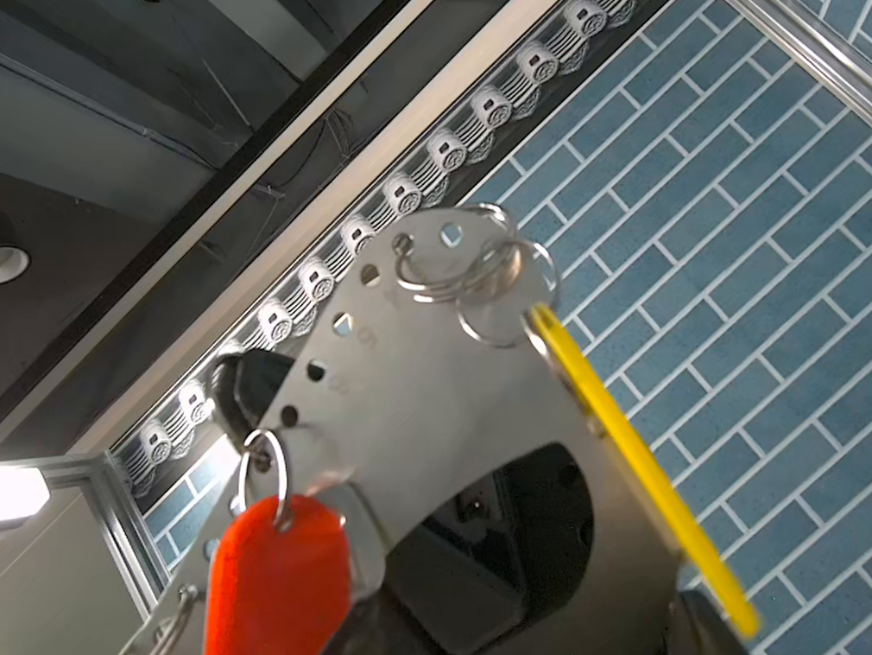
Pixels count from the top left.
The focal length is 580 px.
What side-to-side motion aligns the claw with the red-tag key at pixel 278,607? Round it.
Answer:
4 cm to the left
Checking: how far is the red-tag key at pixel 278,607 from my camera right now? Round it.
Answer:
9 cm
